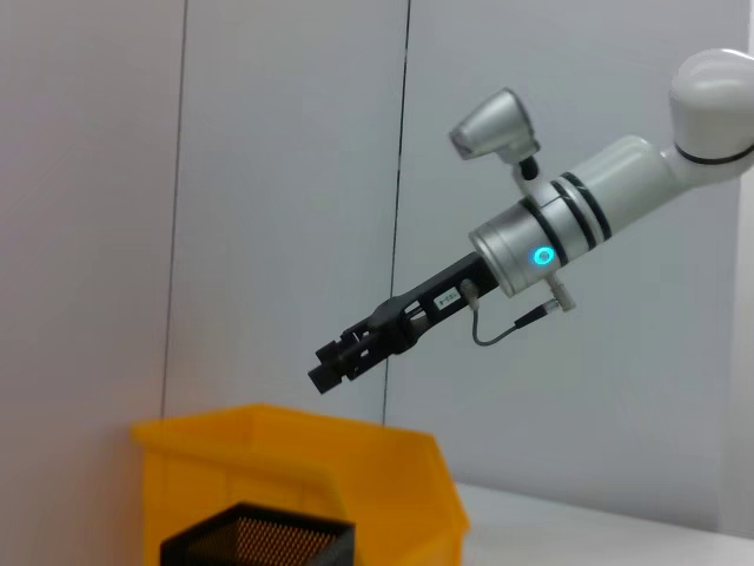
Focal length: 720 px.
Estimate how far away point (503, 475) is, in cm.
85.9
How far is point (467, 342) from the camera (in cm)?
88.6
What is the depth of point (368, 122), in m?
0.87
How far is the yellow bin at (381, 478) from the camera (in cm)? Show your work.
Actual size ≈ 22.8 cm
Edges: (144, 485), (454, 485)
Size in the image = 454 - 144 = 310 px
Distance from the camera = focal length × actual size / size in the image = 720 × 22.8 / 310 = 53.0 cm
